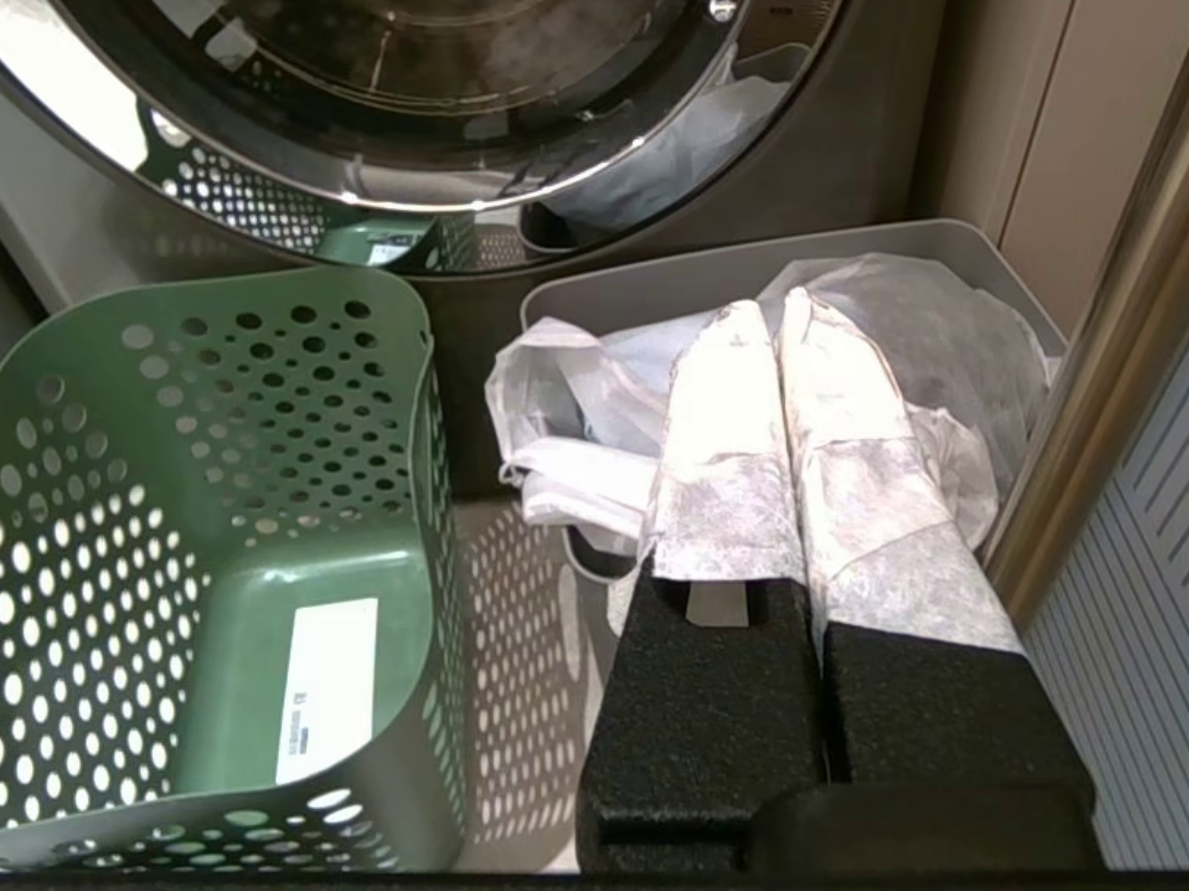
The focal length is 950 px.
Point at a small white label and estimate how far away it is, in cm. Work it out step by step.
Location: (336, 628)
Edges: (285, 687), (372, 694)
Size in pixels = √((372 − 285)² + (694 − 687)²) = 87 px
Physical size ≈ 7.3 cm
Distance = focal length × physical size / size in pixels = 950 × 7.3 / 87 = 79.7 cm
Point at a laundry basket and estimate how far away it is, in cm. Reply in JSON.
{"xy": [160, 697], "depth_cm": 72.7}
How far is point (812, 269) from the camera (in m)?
0.71
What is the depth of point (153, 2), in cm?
54.1
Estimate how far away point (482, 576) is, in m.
0.86
